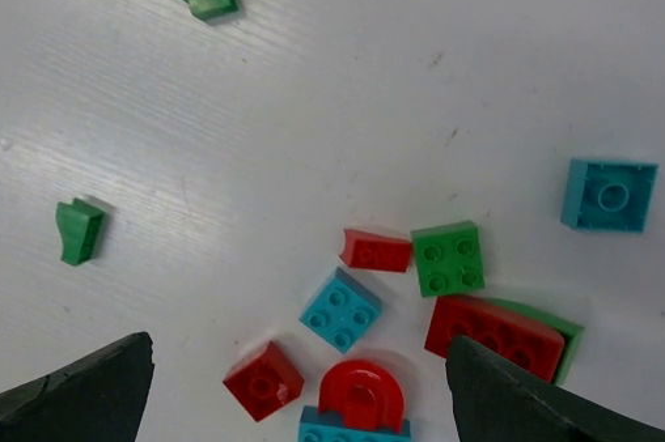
Would a hand coming straight in from the right edge of the frame pass the green square near (449, 259)'s horizontal position before reaching the small red brick near (263, 379)'s?
Answer:
yes
If the teal square near (341, 309) and the green square near (449, 259) exchange spots in this image, where does the green square near (449, 259) sit relative to the teal square near (341, 309), right or left?
Answer:
left
